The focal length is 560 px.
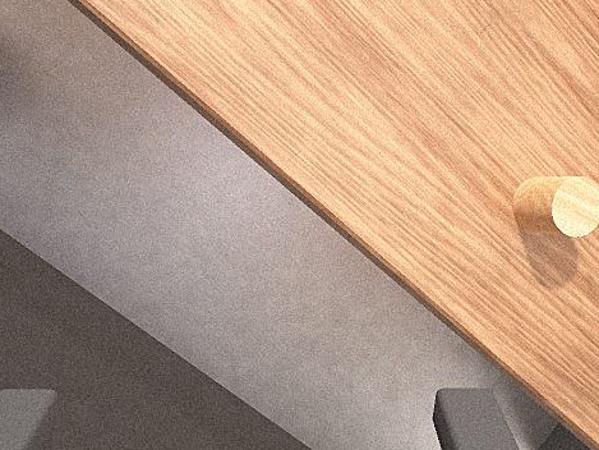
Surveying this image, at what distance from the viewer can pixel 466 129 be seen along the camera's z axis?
27.9 centimetres

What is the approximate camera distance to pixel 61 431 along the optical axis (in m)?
0.49

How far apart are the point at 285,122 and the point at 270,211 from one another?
0.75 meters

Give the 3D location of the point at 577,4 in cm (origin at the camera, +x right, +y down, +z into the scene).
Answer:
(14.3, -11.3, 28.7)

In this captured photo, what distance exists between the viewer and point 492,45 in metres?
0.28

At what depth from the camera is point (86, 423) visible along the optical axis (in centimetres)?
53.4

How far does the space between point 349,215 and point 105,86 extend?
2.563 feet

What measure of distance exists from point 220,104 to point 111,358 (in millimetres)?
582

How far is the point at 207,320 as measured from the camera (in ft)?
3.27

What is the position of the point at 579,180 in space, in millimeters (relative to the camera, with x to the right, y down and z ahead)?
(131, -21, 259)

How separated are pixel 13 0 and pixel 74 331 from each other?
53.9cm

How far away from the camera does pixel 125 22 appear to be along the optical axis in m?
0.24

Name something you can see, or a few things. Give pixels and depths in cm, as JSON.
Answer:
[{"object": "cylinder", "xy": [558, 205], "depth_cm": 25.8}]

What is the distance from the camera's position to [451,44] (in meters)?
0.27

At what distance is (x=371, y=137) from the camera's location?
26.8 cm
